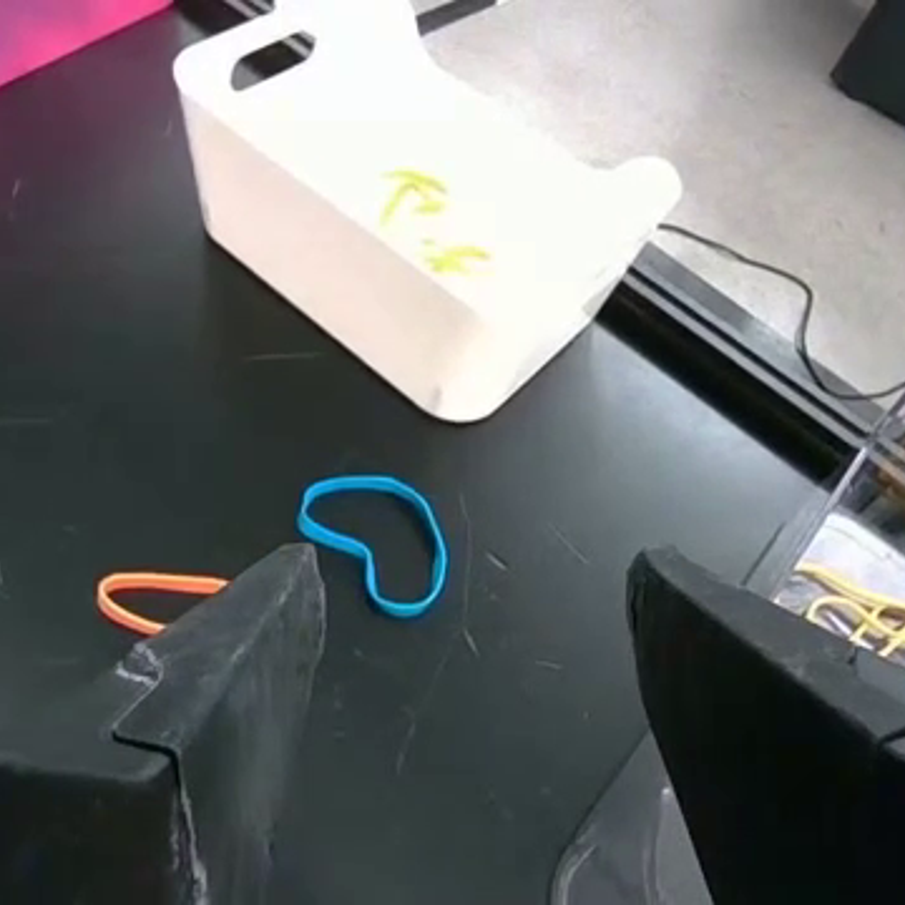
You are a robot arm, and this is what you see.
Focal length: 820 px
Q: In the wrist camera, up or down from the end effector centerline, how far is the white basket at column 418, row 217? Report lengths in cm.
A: up by 1.8 centimeters
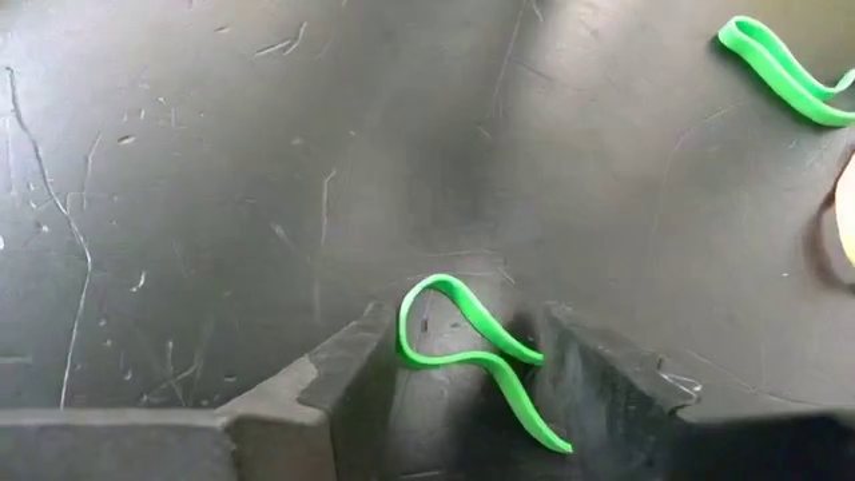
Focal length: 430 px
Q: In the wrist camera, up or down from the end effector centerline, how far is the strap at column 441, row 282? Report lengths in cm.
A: up by 0.9 centimeters
